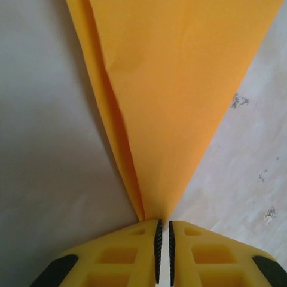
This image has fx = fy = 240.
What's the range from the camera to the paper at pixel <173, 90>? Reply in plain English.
That's 0.079 m.
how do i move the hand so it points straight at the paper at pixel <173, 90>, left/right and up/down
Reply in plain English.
0.003 m to the right and 0.054 m up.
